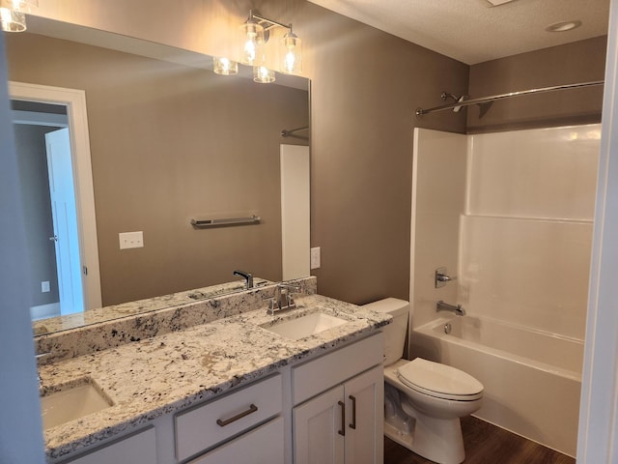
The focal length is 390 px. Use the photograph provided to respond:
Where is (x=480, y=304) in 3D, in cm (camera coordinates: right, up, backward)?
(139, -59, -318)

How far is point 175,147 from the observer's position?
1.61 metres

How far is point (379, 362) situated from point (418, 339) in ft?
3.60

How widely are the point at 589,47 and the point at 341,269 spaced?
2.23 m

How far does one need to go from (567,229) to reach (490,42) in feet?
4.58

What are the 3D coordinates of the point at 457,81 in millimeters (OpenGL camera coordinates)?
(1157, 1172, -3066)

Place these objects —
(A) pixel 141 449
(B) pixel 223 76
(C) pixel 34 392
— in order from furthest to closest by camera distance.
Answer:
(B) pixel 223 76 > (A) pixel 141 449 > (C) pixel 34 392

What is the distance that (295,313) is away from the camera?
6.02ft

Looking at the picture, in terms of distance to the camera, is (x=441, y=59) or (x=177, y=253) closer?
(x=177, y=253)

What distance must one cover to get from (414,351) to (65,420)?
2221 mm

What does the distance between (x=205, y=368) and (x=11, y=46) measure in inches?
46.8

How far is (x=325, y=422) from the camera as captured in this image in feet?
5.13

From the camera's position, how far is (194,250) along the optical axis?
1.70 m

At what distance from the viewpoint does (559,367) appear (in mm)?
2627

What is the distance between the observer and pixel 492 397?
8.34ft

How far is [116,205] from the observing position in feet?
4.85

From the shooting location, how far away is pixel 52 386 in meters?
1.16

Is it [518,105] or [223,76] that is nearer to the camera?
[223,76]

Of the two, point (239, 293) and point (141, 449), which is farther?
point (239, 293)

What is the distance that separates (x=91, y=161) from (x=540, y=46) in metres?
2.96

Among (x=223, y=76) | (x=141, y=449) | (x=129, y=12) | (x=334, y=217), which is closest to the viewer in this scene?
(x=141, y=449)

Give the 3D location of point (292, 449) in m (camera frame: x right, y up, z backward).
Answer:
(-0.06, -0.80, -1.45)

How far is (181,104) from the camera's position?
5.33ft
